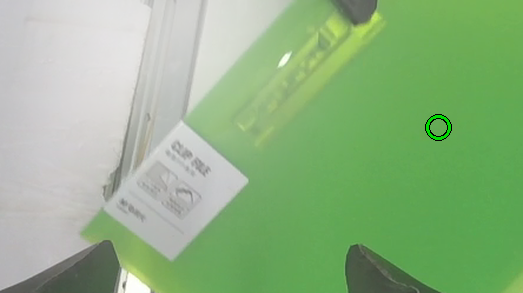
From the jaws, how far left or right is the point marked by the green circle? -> 12.3 cm to the right.
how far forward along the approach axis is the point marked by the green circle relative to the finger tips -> 13.7 cm along the approach axis.
